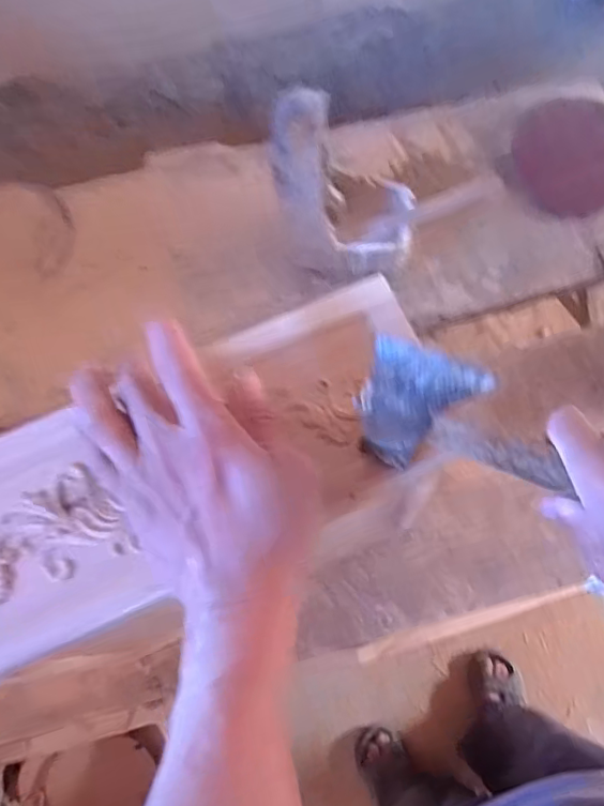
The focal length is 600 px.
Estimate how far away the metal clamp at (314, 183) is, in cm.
67.2
